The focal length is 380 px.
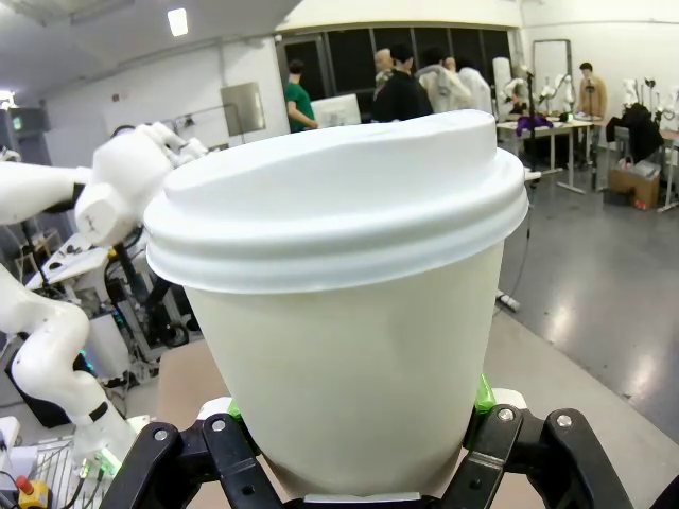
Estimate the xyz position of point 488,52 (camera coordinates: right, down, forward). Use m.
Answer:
(2.904, -4.084, 6.363)

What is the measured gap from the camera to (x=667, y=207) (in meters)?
3.198

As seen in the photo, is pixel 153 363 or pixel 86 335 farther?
pixel 153 363

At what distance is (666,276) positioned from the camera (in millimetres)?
2208

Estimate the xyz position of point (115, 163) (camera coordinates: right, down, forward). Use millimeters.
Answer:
(-299, -132, 445)

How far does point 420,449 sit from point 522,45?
27.175 ft

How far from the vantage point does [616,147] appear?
11.081 ft

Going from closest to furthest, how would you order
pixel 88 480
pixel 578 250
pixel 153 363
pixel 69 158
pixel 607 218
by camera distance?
pixel 88 480
pixel 153 363
pixel 578 250
pixel 607 218
pixel 69 158

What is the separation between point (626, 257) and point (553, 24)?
196.80 inches

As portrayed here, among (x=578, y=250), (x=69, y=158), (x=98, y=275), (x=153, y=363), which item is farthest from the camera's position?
(x=69, y=158)

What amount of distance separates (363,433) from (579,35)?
706.2cm

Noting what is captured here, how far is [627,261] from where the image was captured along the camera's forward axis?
2.520 metres

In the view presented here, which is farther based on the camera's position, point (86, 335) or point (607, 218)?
point (607, 218)

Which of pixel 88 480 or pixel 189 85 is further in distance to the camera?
pixel 189 85

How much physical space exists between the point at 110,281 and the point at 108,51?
3.524 metres

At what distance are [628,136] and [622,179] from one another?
1.931 ft

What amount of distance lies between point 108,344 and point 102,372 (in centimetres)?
25.6

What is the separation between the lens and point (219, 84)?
5389mm

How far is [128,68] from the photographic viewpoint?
4785 mm

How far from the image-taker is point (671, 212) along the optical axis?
10.209 feet

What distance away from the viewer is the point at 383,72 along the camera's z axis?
3123 millimetres

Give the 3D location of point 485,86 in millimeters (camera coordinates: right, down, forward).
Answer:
(1670, -2013, 3892)

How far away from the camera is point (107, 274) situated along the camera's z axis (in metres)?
1.963
